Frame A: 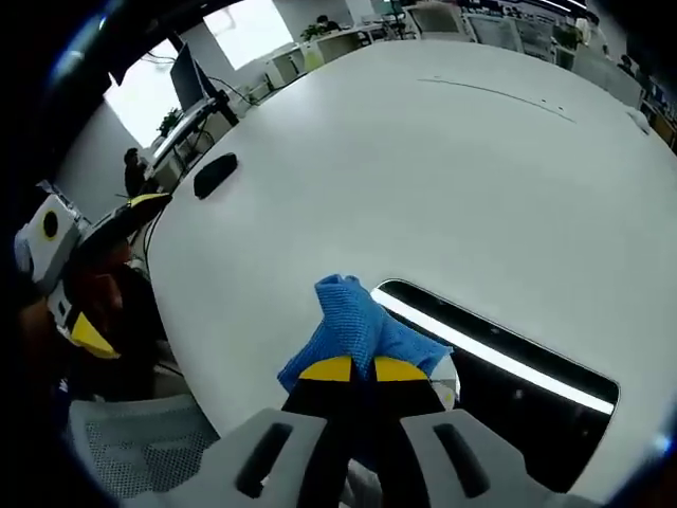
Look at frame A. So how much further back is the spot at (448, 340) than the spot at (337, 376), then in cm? 4 centimeters
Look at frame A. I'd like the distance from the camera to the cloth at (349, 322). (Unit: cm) 10 centimeters
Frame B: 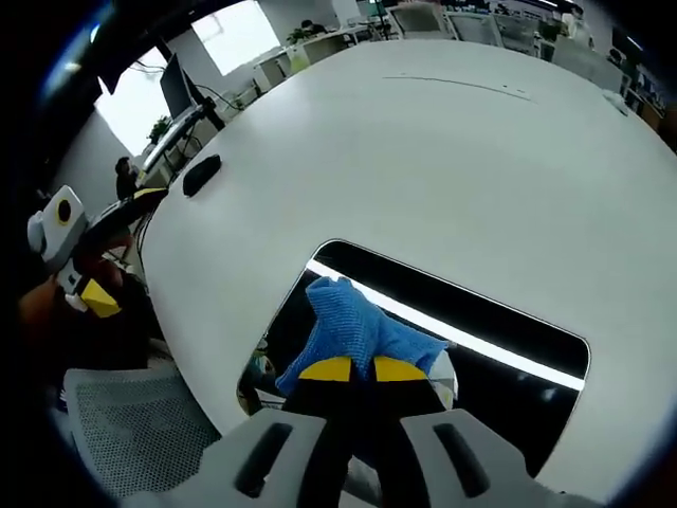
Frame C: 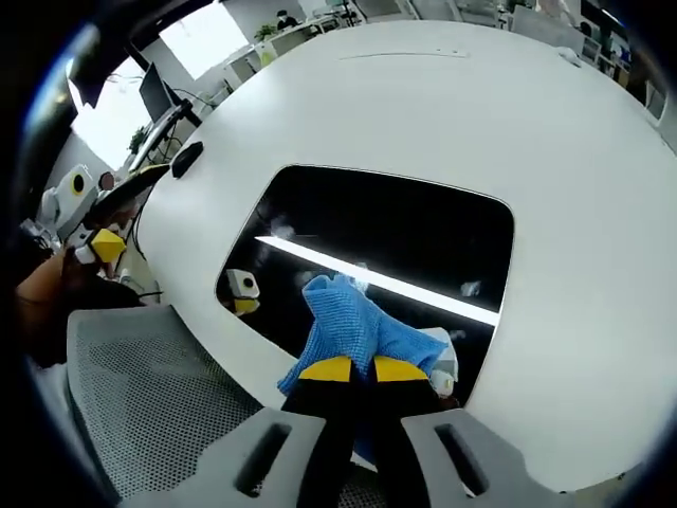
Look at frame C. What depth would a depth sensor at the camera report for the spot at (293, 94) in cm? 34 centimeters
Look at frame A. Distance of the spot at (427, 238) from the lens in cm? 16 centimeters
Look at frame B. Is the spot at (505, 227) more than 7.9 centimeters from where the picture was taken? yes
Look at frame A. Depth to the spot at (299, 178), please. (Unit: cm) 25 centimeters
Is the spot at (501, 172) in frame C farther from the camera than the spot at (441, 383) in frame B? yes
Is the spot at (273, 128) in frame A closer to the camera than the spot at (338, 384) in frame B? no
